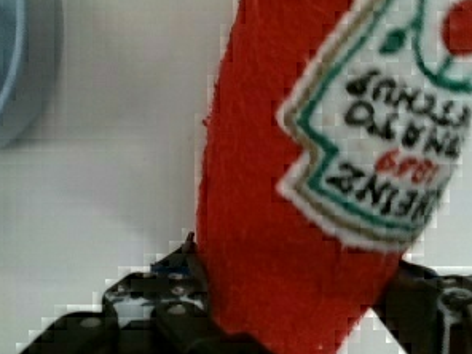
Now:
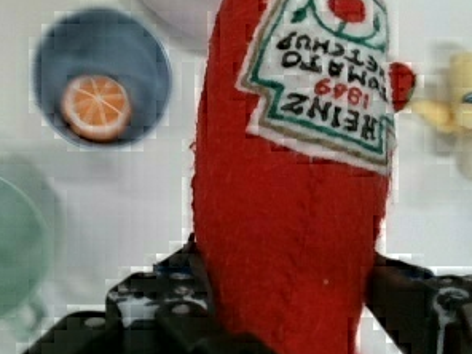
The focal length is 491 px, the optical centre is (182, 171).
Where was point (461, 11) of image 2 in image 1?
out of view
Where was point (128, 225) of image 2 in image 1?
hidden
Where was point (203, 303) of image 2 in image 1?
on the gripper
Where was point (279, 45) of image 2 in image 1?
moved
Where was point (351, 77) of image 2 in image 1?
moved
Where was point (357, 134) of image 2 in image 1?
moved
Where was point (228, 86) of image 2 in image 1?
moved
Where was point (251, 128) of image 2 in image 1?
moved
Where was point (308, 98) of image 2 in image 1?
moved
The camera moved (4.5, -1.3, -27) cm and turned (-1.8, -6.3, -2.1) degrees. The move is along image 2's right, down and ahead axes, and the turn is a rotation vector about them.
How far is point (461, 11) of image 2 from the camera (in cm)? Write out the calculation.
In image 1: out of view, so can't triangulate
Depth: about 45.9 cm
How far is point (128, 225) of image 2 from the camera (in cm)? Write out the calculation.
In image 1: hidden, so can't triangulate
Depth: about 43.5 cm
